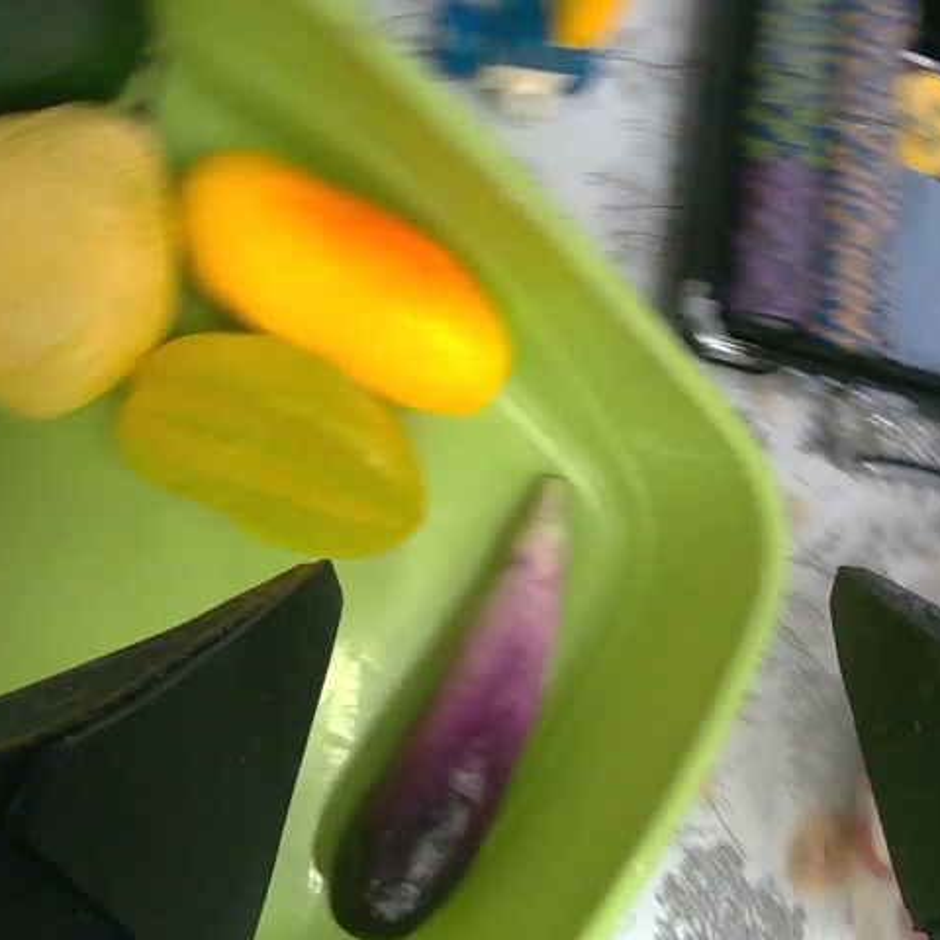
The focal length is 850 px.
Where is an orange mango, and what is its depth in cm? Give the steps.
Pixel: (322, 269)
Opposite edges: (183, 194), (509, 370)
Span in the image = sqrt((509 - 183)**2 + (370 - 194)**2) = 370 px
True span ~ 11.1 cm
Distance = focal length * true span / span in the image = 850 * 11.1 / 370 = 25.5 cm
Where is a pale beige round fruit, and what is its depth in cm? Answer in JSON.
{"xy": [20, 214], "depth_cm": 20.7}
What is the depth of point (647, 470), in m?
0.330
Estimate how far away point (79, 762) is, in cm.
7.5
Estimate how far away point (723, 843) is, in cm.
37.2
